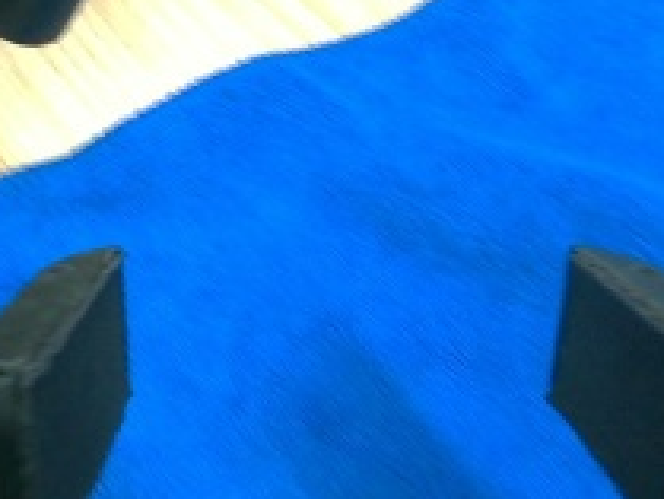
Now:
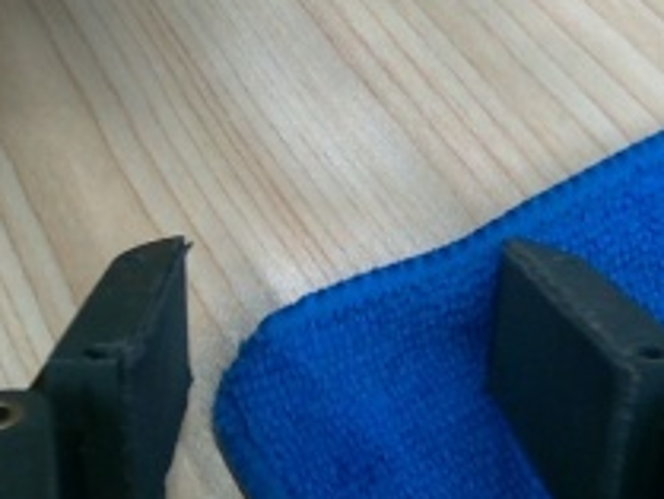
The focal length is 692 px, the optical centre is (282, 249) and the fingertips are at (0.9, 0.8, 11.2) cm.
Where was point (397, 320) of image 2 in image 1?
[44, 198]
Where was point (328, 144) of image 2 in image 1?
[24, 106]
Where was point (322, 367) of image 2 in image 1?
out of view
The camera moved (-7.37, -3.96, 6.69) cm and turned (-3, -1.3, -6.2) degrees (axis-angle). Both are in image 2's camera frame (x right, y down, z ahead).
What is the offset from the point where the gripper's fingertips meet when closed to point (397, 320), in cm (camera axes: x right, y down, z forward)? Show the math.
Match in image 1: (44, 198)
Lens distortion: small
Corrected for the turn = (44, 198) rotated by (3, 1.3, 6.2) degrees = (69, 137)
Shift in x = 69 - 397 = -328 px
Pixels from centre = 69 - 282 = -213 px
Depth = (focal length * move right - pixels from centre * move ahead) / shift = (692 * (-7.37) - (-213) * 6.69) / (-328) = (-5100.04 - (-1424.97)) / (-328) = -3675.07 / (-328) = 11.2 cm
Right of the camera = (x - centre x) * depth / focal length = (397 - 282) * 11.2 / 692 = 1.9 cm
Down from the camera = (y - centre y) * depth / focal length = (320 - 249) * 11.2 / 692 = 1.1 cm
Offset = (right, down, depth) - fingertips = (1.9, 1.1, 11.2) - (0.9, 0.8, 11.2) = (1.0, 0.3, 0.0) cm
If I closed now, would that point be between the fingertips? yes
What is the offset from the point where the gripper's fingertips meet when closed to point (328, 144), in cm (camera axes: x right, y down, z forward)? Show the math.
Match in image 1: (24, 106)
Lens distortion: small
Corrected for the turn = (24, 106) rotated by (3, 1.3, 6.2) degrees = (57, 43)
Shift in x = 57 - 328 = -271 px
Pixels from centre = 57 - 282 = -225 px
Depth = (focal length * move right - pixels from centre * move ahead) / shift = (692 * (-7.37) - (-225) * 6.69) / (-271) = (-5100.04 - (-1505.25)) / (-271) = -3594.79 / (-271) = 13.3 cm
Right of the camera = (x - centre x) * depth / focal length = (328 - 282) * 13.3 / 692 = 0.9 cm
Down from the camera = (y - centre y) * depth / focal length = (144 - 249) * 13.3 / 692 = -2.0 cm
Offset = (right, down, depth) - fingertips = (0.9, -2.0, 13.3) - (0.9, 0.8, 11.2) = (0.0, -2.8, 2.1) cm
If I closed now, would that point be between the fingertips? no
